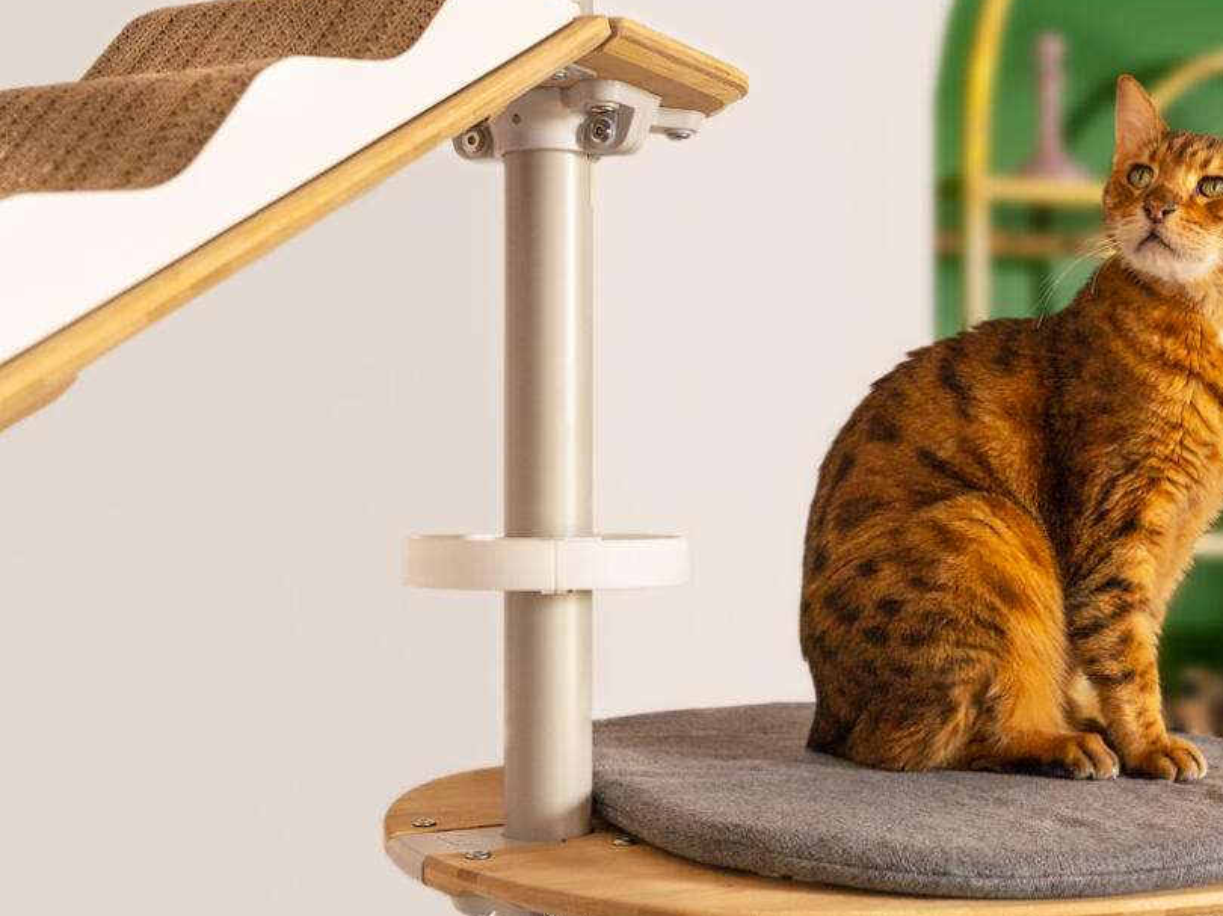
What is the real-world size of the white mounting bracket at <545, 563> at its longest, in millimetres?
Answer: It's about 143 millimetres long.
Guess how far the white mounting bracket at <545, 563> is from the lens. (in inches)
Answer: 49.3 inches.
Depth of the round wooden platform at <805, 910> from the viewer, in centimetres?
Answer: About 109.0 centimetres from the camera.
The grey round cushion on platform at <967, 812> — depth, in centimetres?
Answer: Close to 120.0 centimetres.
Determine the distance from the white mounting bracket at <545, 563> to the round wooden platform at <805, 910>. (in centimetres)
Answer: ~25.9 centimetres
